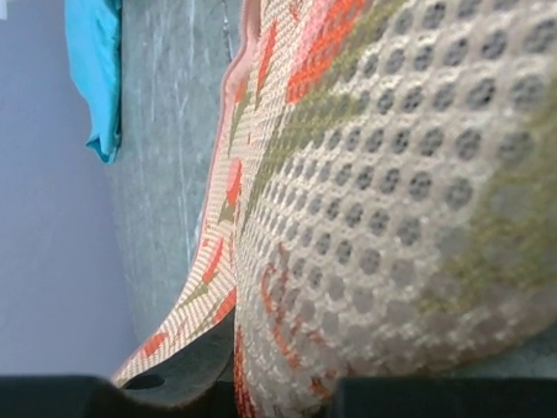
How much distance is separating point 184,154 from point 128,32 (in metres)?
0.172

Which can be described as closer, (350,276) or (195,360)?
(350,276)

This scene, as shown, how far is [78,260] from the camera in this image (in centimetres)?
75.3

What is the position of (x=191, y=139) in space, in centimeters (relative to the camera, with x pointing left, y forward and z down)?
(6.4, 36.5, -5.1)

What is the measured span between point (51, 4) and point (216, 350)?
791 mm

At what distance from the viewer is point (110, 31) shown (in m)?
0.504

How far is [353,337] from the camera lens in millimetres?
60

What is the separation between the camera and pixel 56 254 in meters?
0.739

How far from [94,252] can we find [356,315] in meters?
0.766

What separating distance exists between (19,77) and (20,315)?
1.130 feet

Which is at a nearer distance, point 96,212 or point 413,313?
point 413,313

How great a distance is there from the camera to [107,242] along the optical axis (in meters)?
0.773

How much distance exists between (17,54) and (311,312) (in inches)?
30.90

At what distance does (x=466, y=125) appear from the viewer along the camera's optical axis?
0.050m

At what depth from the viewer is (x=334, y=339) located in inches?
2.47

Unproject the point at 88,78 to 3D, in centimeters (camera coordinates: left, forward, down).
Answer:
(23.3, 61.1, -16.0)

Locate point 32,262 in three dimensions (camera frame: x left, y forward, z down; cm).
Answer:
(36.2, 72.5, 7.9)

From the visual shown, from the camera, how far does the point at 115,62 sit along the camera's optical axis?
52.2 cm

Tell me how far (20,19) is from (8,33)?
2.8 centimetres

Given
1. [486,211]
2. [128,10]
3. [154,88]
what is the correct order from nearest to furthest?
[486,211]
[154,88]
[128,10]

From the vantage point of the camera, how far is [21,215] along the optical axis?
28.28 inches

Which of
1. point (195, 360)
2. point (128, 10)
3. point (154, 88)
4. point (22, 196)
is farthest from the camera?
point (22, 196)

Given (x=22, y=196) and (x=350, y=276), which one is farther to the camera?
(x=22, y=196)
